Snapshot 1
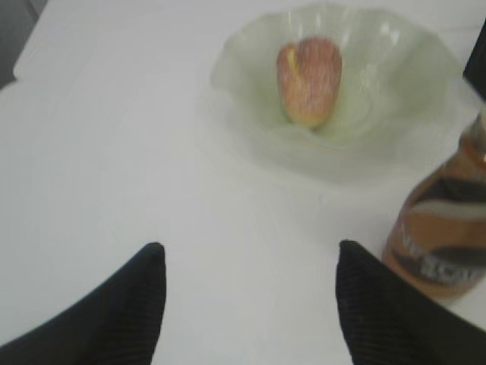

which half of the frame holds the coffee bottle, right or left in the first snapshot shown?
right
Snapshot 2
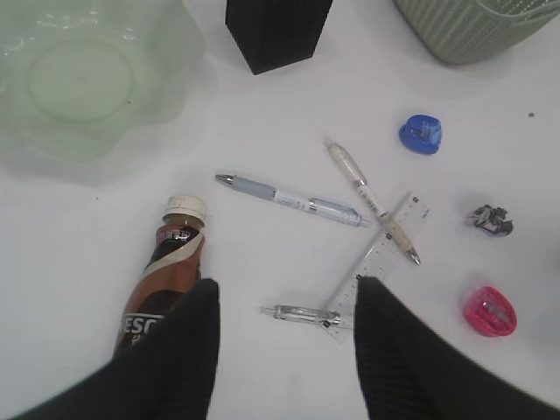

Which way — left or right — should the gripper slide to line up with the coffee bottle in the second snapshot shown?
left
